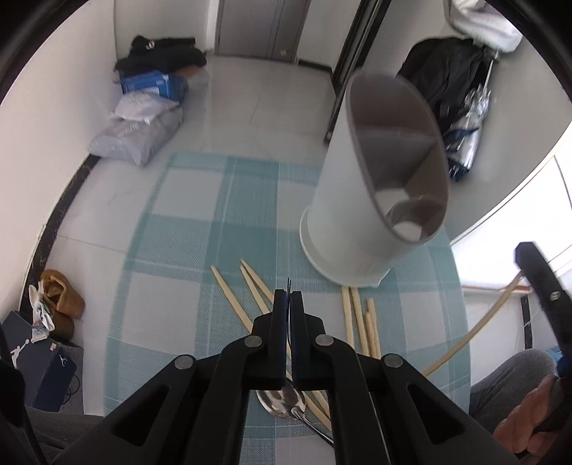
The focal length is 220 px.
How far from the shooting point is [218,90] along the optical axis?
3.852ft

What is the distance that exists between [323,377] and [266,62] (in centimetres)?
241.8

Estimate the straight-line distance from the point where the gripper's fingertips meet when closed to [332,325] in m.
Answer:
0.100

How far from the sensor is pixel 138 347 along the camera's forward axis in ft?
0.507

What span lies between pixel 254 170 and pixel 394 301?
0.799ft

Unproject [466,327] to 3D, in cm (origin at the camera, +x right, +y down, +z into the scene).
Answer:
(26.8, 12.3, 22.8)

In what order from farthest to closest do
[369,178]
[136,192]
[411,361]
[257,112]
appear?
1. [257,112]
2. [136,192]
3. [411,361]
4. [369,178]

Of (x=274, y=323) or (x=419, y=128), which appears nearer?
(x=274, y=323)

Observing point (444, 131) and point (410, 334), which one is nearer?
point (410, 334)

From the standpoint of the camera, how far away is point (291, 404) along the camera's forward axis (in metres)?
0.156

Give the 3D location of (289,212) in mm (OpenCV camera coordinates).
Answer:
(5, -38, 262)

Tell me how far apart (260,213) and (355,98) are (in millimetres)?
166

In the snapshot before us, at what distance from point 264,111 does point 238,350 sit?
1327mm

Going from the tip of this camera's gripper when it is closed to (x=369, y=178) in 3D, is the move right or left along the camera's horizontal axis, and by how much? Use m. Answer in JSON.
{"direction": "right", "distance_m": 0.049}

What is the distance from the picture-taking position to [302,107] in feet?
3.995

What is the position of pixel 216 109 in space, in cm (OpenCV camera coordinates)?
(-39.4, -76.7, 104.7)

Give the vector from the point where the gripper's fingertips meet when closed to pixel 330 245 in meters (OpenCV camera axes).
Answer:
(0.039, -0.033, 0.058)

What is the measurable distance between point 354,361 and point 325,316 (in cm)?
14.8

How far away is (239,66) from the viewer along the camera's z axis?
4.865 ft

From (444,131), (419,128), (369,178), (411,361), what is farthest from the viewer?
(444,131)

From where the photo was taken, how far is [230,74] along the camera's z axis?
135.4 centimetres

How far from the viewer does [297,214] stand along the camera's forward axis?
0.864 ft

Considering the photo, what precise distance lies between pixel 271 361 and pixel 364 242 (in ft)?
0.364

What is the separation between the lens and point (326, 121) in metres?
1.183

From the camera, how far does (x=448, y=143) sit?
1.010ft

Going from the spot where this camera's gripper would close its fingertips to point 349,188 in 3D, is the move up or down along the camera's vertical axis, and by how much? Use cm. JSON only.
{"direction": "up", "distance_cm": 7.0}

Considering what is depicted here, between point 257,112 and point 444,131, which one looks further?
point 257,112
